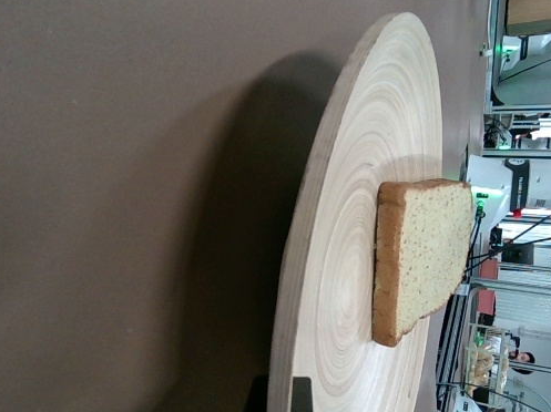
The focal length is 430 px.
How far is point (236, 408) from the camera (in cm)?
18.6
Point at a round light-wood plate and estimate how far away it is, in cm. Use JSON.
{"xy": [378, 135], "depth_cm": 25.2}
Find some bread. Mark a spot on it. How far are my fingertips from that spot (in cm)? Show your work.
Where the fingertips would meet: pixel (282, 401), depth ≈ 16.4 cm
Bread: pixel (425, 218), depth ≈ 30.4 cm
Forward = object depth - fingertip depth = 30.4 - 16.4 = 14.0 cm
Right of the fingertips ≈ 9.2 cm
Down from the fingertips ≈ -7.7 cm
Total distance = √(forward² + right² + down²) = √(14.0² + 9.2² + (-7.7)²) = 18.4 cm
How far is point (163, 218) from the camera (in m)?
0.136
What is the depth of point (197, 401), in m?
0.160
